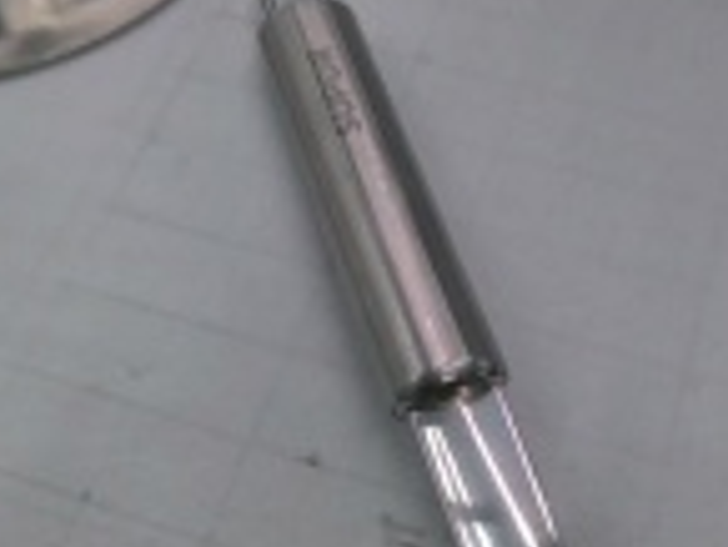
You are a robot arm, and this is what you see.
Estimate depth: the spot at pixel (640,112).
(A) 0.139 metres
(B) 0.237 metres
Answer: B
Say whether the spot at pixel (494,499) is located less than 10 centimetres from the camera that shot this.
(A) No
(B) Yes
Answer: A
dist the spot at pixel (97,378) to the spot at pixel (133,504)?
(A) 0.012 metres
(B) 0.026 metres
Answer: B
